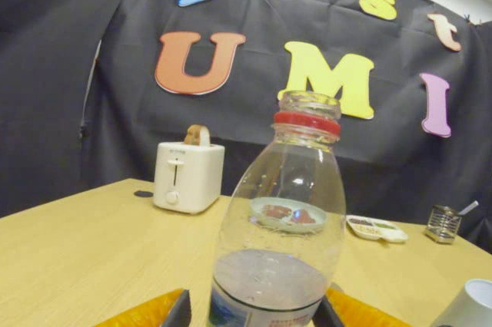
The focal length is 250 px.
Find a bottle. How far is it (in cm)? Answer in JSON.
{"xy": [281, 234], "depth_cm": 10.1}
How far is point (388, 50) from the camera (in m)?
0.72
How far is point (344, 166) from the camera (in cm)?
78.0
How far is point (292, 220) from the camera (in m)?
0.10
